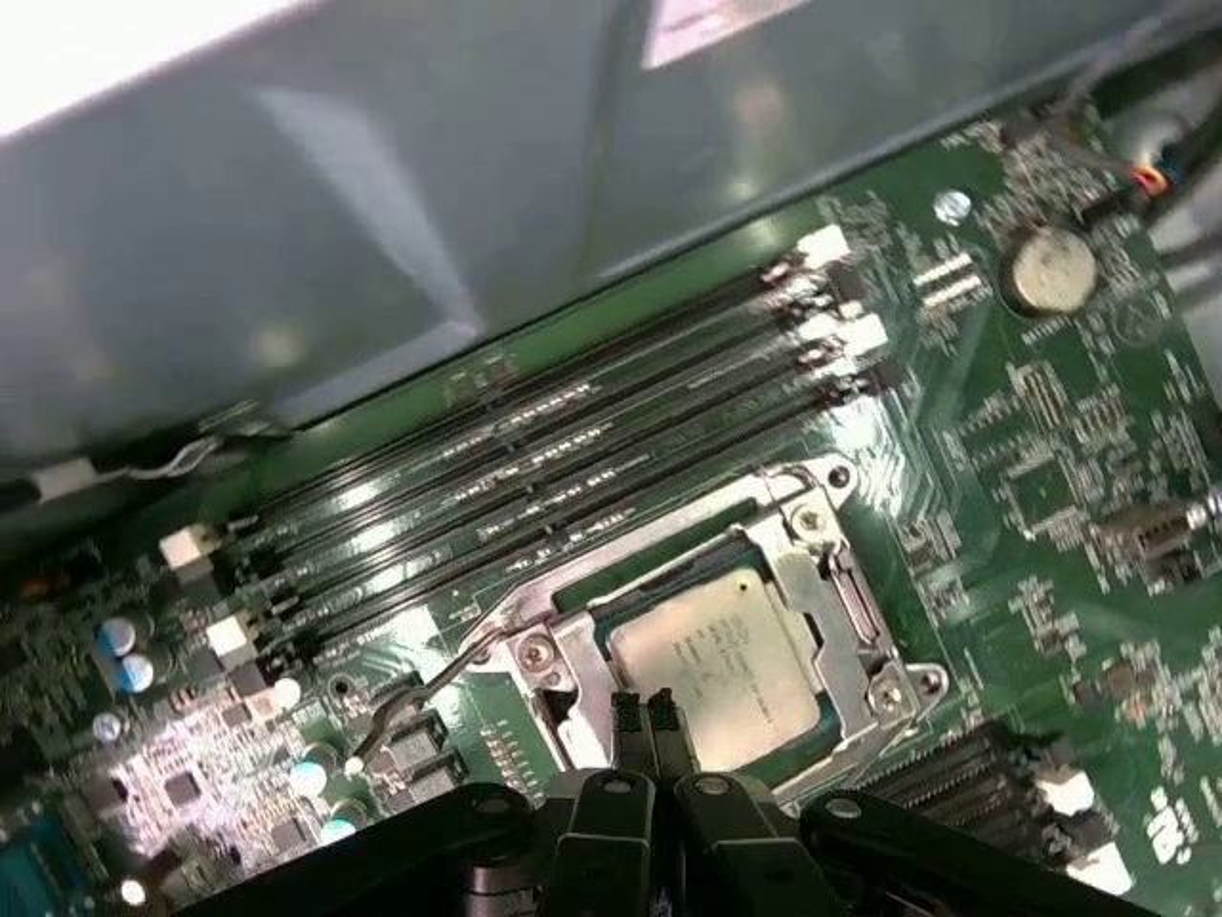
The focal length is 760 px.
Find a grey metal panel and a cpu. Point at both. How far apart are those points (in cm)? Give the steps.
Grey metal panel: at (384, 230), depth ≈ 9.1 cm
Cpu: at (730, 660), depth ≈ 17.5 cm
Offset in the image plane ≈ 9.1 cm
Depth offset = 17.5 − 9.1 = 8.4 cm
Straight-line distance = √(offset in the image plane² + depth offset²) = √(9.1² + 8.4²) = 12.4 cm
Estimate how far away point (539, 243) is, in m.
0.119
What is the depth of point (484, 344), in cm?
17.6
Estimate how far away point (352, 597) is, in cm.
17.6
